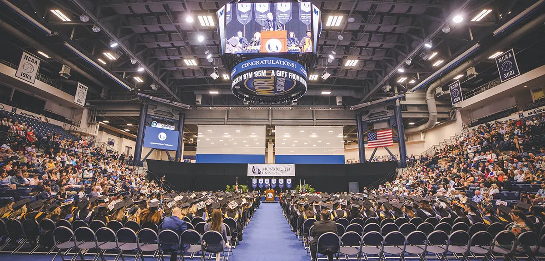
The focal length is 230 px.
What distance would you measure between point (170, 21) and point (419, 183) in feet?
59.8

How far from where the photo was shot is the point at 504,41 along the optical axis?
40.2ft

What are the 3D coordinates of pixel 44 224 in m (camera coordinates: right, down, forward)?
(-4.70, 1.94, 4.70)

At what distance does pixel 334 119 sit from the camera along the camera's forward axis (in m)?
23.9

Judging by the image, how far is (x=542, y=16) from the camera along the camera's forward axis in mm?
10375

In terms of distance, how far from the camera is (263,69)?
28.3 ft

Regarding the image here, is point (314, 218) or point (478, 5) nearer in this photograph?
point (314, 218)

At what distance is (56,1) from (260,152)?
1713cm

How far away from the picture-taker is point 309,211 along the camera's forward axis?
6.16 meters

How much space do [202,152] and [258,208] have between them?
9733mm

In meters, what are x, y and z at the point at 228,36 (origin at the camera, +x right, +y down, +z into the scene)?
(-1.72, -3.71, 8.93)

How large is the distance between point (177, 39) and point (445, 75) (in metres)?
19.5

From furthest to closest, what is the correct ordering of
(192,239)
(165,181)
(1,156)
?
1. (165,181)
2. (1,156)
3. (192,239)

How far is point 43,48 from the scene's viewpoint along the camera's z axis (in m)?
14.3

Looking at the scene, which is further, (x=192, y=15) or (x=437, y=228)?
(x=192, y=15)

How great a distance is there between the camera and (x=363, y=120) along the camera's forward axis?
23.3 m

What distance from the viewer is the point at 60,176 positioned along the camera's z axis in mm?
11938

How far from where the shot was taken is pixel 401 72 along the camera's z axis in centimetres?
1576

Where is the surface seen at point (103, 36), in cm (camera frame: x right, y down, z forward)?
(-987, -550, 1332)

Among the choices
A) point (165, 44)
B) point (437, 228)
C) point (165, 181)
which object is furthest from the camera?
point (165, 181)

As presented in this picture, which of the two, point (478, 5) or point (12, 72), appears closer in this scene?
point (478, 5)

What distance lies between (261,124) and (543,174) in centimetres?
1905

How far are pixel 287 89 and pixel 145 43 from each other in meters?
10.3
